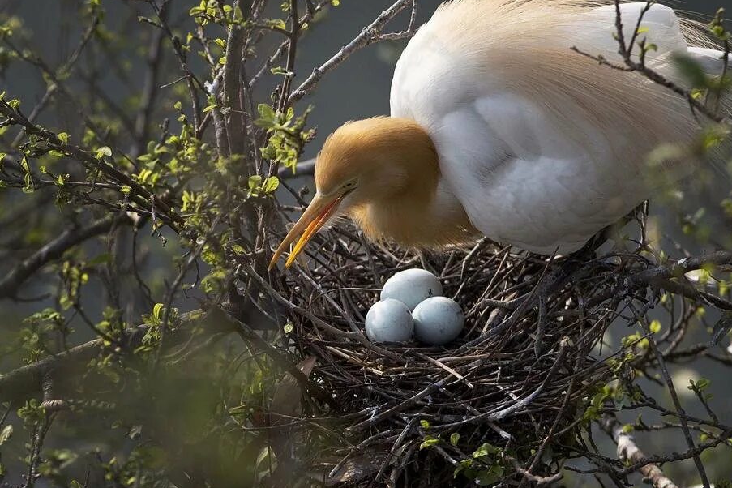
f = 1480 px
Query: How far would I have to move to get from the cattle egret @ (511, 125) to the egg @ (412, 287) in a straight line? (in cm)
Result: About 16 cm
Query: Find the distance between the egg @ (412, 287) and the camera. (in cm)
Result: About 110 cm
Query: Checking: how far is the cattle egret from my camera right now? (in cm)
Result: About 101 cm
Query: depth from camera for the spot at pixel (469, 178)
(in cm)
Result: About 103 cm
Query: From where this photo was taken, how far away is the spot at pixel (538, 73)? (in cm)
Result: About 101 cm
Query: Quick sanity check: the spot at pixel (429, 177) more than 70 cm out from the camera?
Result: Yes
